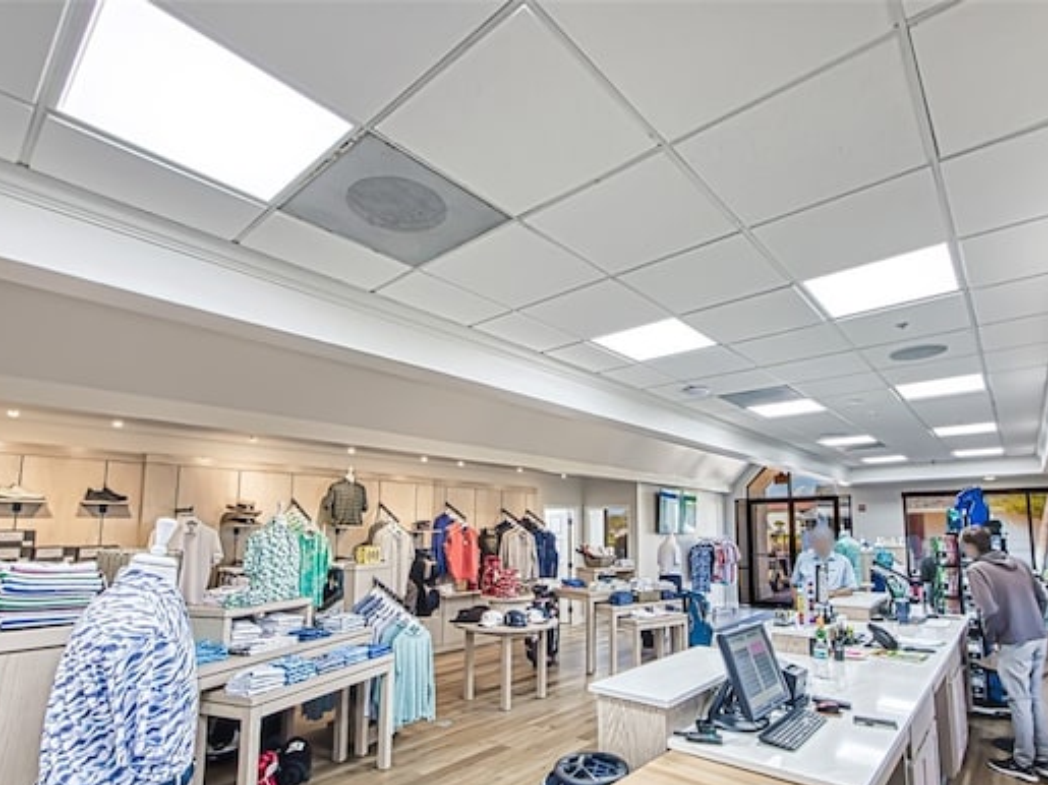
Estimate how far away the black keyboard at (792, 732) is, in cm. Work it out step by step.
Edge pixels: (772, 747), (817, 711)
Physical span ≈ 20.2 cm
Span in the image = √((817 − 772)² + (747 − 711)²) = 58 px
Focal length ≈ 590 px
Depth = focal length × physical span / span in the image = 590 × 20.2 / 58 = 205.5 cm
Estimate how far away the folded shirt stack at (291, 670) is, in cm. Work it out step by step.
Edge pixels: (274, 667), (310, 658)
Physical span ≈ 22.3 cm
Span in the image = √((310 − 274)² + (667 − 658)²) = 37 px
Depth = focal length × physical span / span in the image = 590 × 22.3 / 37 = 355.6 cm
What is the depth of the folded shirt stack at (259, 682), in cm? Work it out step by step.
Edge pixels: (224, 689), (285, 672)
Physical span ≈ 34.2 cm
Span in the image = √((285 − 224)² + (689 − 672)²) = 63 px
Depth = focal length × physical span / span in the image = 590 × 34.2 / 63 = 320.3 cm
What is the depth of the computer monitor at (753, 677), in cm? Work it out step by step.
Edge pixels: (735, 625), (771, 719)
Physical span ≈ 37.9 cm
Span in the image = √((771 − 735)² + (719 − 625)²) = 101 px
Depth = focal length × physical span / span in the image = 590 × 37.9 / 101 = 221.4 cm
